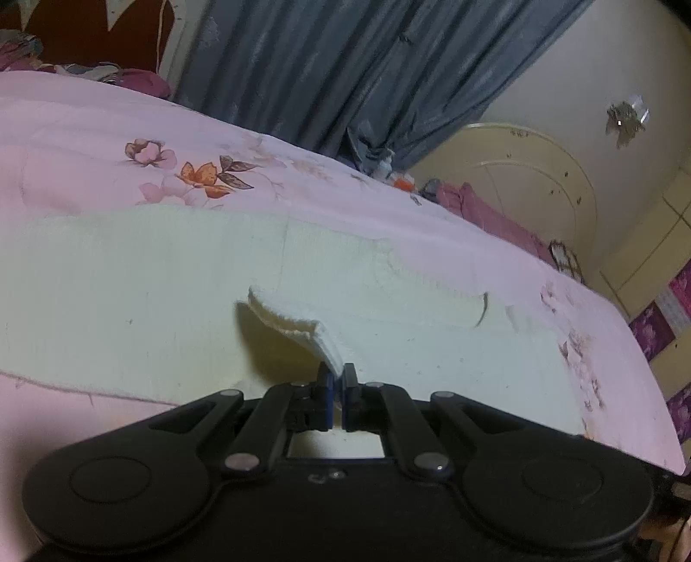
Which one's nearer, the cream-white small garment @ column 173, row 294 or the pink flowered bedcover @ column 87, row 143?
I'd say the cream-white small garment.
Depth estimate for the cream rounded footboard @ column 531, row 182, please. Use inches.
It's about 59.5 in away.
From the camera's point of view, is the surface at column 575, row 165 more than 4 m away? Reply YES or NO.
NO
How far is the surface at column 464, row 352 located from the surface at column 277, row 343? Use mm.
That's roughly 161 mm.
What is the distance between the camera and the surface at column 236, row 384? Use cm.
Approximately 14.8 cm.
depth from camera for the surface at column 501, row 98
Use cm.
Looks like 120.1 cm.
